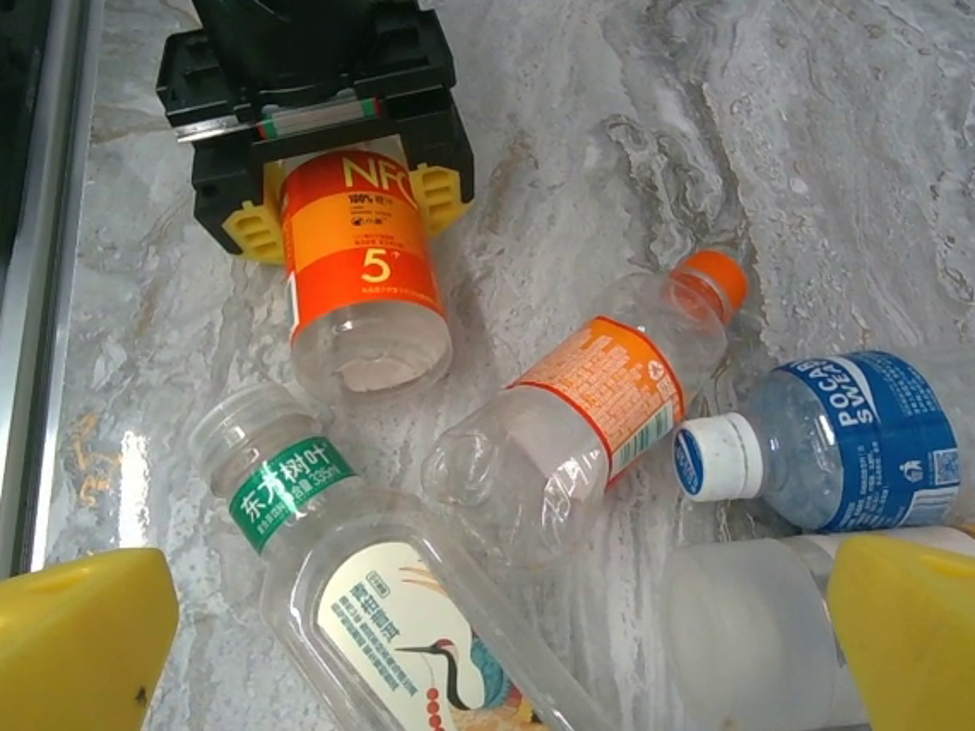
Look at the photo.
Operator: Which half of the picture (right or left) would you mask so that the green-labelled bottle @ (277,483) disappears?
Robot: Left.
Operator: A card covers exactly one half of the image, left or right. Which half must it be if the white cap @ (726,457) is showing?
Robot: Left.
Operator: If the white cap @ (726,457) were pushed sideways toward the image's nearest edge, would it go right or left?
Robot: Right.
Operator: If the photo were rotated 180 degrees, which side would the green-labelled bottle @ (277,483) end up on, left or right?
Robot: Right.
